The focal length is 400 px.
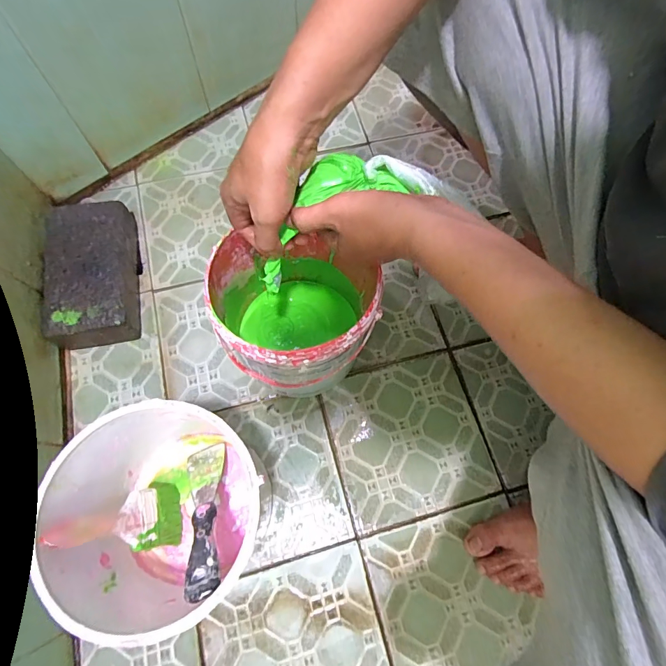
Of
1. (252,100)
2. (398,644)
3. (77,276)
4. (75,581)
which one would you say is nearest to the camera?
(75,581)

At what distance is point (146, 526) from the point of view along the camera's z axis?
429mm

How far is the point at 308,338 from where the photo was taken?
57.9 centimetres

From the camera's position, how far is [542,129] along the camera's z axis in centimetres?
32.7

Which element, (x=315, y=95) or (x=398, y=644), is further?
(x=398, y=644)

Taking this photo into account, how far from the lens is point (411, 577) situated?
48.7cm

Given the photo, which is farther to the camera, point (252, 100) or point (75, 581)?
point (252, 100)

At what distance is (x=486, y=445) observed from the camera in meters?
0.550

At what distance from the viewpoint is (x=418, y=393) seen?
0.569m

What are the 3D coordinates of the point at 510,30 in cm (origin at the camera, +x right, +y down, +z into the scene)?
(13.2, -22.5, 29.5)

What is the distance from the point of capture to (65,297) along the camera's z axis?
1.764 feet

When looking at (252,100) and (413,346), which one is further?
(252,100)

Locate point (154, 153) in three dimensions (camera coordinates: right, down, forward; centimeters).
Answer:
(-31.3, -31.5, 69.7)

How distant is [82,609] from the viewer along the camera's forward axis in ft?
1.050

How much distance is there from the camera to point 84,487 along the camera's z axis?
39.1 cm

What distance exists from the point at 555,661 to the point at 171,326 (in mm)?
553

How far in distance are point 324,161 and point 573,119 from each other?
202mm

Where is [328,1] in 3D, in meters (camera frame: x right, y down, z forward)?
(-0.003, -0.219, 0.263)

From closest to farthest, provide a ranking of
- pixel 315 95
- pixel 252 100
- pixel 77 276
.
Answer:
pixel 315 95, pixel 77 276, pixel 252 100

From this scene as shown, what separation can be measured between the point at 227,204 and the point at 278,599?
45.0cm

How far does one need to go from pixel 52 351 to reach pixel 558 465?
24.28 inches

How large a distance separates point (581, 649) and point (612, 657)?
0.061 ft

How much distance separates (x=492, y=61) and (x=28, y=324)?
59.0 centimetres
